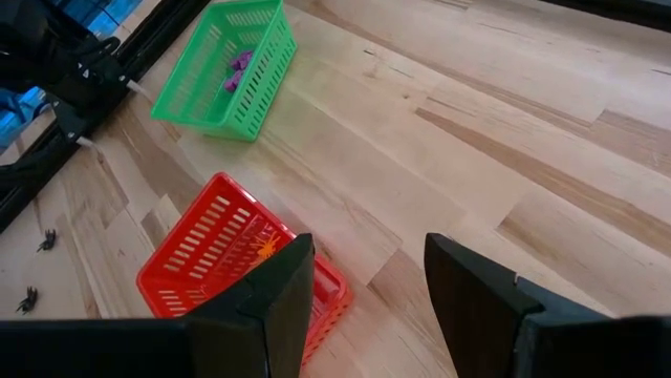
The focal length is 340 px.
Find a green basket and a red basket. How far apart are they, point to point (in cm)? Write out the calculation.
Green basket: pixel (243, 25), depth ~ 38.0 cm
Red basket: pixel (226, 235), depth ~ 30.6 cm
Gap in the image plane ~ 22.6 cm
Depth gap = 38.0 - 30.6 = 7.4 cm
Distance = sqrt(gap in the image plane**2 + depth gap**2) = sqrt(22.6**2 + 7.4**2) = 23.8 cm
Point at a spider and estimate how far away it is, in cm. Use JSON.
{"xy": [26, 305], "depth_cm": 40.4}
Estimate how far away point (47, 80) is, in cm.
42.9
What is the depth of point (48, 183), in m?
0.498
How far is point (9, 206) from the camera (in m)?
0.489
